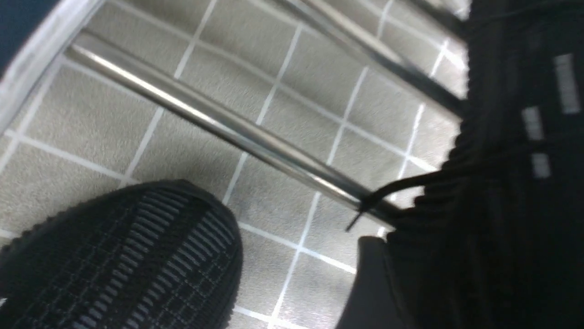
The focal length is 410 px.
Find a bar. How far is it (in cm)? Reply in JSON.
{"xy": [92, 51], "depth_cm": 12.0}
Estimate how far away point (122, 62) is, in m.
0.126
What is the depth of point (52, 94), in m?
0.191
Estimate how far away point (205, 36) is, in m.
0.219
